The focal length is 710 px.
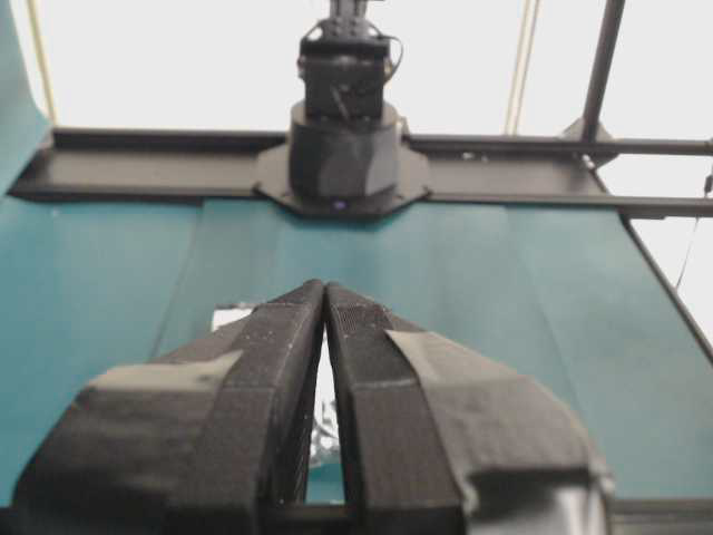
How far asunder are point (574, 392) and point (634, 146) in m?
0.537

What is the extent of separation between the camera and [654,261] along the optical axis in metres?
0.720

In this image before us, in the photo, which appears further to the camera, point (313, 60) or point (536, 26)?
point (536, 26)

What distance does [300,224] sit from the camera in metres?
0.784

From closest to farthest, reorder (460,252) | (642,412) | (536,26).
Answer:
(642,412) < (460,252) < (536,26)

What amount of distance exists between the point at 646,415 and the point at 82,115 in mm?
1255

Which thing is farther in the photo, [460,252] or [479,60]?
[479,60]

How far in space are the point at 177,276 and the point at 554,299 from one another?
1.195ft

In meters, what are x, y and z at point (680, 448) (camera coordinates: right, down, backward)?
(0.244, 0.135, -0.512)

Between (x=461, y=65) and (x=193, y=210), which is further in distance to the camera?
(x=461, y=65)

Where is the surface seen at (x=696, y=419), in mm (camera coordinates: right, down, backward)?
(269, 119, -537)

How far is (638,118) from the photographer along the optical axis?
129.2cm

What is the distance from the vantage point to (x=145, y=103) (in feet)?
4.645

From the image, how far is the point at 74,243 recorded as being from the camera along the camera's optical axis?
2.475ft

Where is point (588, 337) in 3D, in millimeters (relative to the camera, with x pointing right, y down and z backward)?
(215, 65, -623)

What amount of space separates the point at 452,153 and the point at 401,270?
0.325m

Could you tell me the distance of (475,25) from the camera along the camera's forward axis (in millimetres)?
1323

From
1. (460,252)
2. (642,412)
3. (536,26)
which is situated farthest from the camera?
(536,26)

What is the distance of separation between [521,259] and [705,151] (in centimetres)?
43.5

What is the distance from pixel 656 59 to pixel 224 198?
85.3 cm

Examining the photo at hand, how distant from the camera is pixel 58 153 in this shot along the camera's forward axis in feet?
3.122

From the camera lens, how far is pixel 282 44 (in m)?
1.335

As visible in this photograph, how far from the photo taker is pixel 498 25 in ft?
4.331
